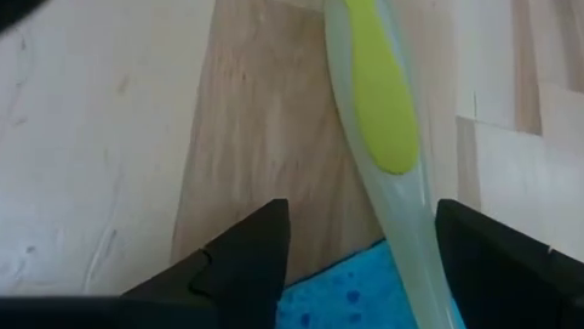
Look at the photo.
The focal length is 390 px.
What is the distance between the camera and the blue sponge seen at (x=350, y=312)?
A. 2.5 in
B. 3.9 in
B
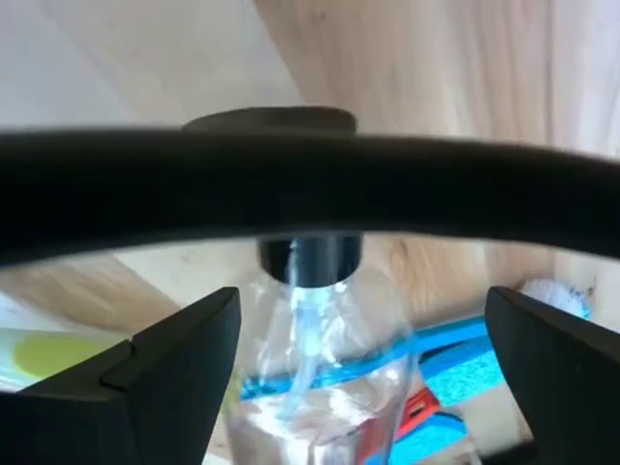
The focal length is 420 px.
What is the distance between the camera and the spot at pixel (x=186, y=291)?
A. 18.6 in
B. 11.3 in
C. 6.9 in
C
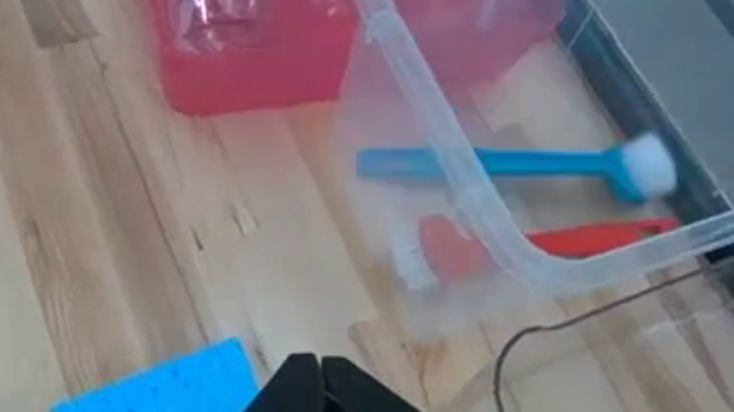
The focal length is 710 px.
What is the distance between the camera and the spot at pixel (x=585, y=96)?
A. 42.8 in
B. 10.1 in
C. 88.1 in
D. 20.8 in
D
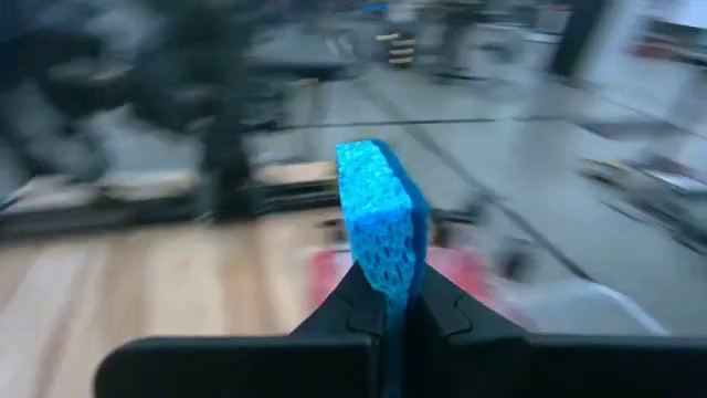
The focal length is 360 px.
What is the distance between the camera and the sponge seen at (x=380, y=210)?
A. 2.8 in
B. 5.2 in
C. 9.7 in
A
